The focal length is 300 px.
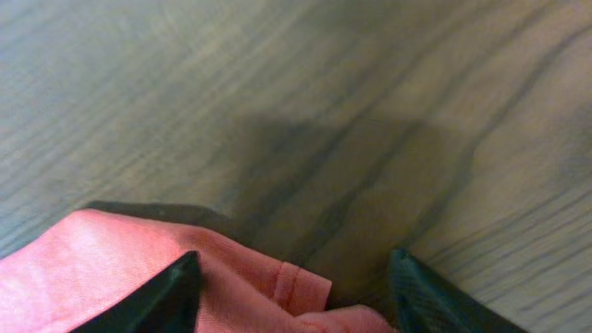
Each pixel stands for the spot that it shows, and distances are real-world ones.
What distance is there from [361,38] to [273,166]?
0.064 metres

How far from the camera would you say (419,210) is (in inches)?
4.13

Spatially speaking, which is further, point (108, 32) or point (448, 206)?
point (108, 32)

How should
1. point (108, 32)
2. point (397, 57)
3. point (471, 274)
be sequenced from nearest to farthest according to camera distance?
point (471, 274) < point (397, 57) < point (108, 32)

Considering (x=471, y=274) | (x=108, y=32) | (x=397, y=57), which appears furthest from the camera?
(x=108, y=32)

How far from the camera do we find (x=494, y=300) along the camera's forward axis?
0.309ft

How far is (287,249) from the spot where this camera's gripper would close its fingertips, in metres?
0.018

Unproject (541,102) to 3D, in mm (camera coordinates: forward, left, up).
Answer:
(103, -86, 22)

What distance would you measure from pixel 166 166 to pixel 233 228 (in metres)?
0.043

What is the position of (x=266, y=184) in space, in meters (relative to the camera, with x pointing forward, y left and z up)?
(0.120, 0.011, -0.008)

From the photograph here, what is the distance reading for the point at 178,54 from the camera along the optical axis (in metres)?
0.144

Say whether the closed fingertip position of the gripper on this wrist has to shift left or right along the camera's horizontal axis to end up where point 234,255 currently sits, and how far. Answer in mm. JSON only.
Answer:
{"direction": "left", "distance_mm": 21}

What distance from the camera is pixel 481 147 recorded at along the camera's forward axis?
104 mm

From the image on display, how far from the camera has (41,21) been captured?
17.1 cm

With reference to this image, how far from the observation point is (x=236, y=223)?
119 millimetres

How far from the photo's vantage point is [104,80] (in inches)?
5.96

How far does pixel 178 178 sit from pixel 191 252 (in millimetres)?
47

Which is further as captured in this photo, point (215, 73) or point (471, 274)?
point (215, 73)

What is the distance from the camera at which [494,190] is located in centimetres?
10.1

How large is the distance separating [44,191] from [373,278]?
6.19 inches

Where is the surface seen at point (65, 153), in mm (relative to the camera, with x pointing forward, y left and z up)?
(147, 113, 6)

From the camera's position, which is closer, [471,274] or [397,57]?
[471,274]

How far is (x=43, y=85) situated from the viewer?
0.160 metres

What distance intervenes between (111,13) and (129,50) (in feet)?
0.095

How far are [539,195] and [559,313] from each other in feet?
0.116

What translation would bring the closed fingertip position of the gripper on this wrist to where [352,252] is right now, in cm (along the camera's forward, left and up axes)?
(1.2, -2.1, 0.3)

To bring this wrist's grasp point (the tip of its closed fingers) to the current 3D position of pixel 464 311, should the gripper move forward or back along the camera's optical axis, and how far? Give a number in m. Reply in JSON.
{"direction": "back", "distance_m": 0.036}
